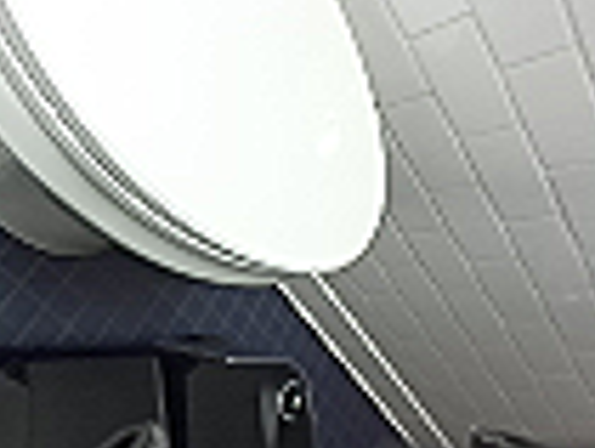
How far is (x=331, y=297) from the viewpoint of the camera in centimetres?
127.7

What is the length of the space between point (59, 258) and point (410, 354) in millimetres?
924

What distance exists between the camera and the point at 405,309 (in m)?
1.214

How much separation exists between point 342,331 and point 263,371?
649 mm

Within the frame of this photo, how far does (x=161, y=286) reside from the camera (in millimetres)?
949

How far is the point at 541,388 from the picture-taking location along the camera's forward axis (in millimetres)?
1287

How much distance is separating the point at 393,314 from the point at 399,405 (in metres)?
0.397

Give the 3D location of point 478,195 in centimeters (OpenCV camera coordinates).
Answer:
(30.0, -4.7, 90.7)

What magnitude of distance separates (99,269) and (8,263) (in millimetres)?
157

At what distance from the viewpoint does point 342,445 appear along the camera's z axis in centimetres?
125.3

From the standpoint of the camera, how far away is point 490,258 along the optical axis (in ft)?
3.299

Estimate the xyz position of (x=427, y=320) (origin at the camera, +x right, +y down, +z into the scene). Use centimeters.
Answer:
(29.6, 22.4, 121.8)

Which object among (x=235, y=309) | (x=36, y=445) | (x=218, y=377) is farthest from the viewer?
(x=235, y=309)

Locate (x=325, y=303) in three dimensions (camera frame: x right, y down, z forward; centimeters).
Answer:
(6.8, 20.2, 130.5)

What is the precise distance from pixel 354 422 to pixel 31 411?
3.099 feet

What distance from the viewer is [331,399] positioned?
1.258 m

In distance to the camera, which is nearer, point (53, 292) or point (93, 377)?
point (93, 377)

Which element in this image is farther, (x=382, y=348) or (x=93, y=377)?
(x=382, y=348)

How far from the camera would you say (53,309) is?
2.563ft

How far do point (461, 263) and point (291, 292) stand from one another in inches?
15.26

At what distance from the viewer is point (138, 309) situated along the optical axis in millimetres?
900

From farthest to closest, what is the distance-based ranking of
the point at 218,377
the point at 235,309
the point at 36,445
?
the point at 235,309 → the point at 218,377 → the point at 36,445
